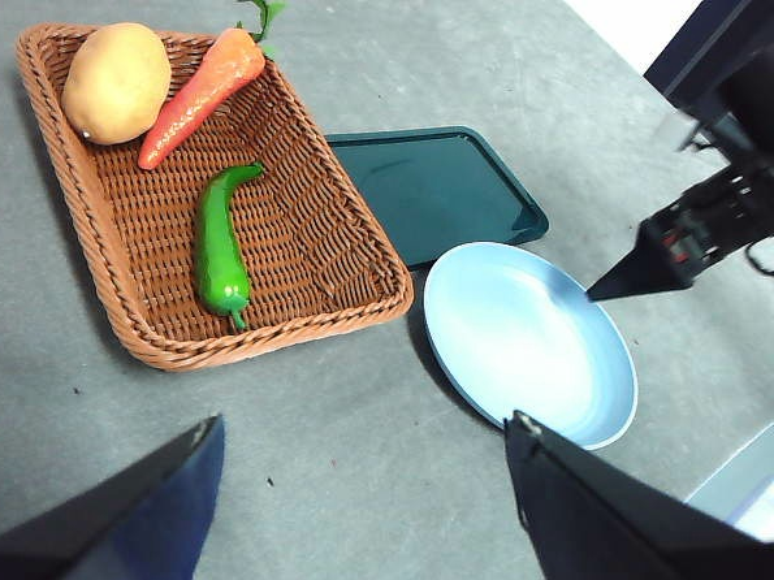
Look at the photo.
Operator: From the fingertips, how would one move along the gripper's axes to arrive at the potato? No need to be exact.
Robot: Left by 7 in, up by 3 in and forward by 12 in.
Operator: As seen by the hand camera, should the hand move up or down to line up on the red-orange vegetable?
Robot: Up.
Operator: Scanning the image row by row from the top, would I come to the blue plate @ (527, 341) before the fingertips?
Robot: Yes.
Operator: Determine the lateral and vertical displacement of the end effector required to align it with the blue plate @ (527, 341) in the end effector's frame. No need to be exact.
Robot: Right by 5 in and down by 5 in.
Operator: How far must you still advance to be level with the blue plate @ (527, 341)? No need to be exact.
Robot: About 14 in.
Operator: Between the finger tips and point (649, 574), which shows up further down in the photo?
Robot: Point (649, 574).
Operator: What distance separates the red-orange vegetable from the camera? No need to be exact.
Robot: About 18 in.
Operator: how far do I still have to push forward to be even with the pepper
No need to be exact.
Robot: About 10 in.
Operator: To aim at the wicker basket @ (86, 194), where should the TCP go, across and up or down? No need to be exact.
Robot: Left by 6 in and up by 1 in.
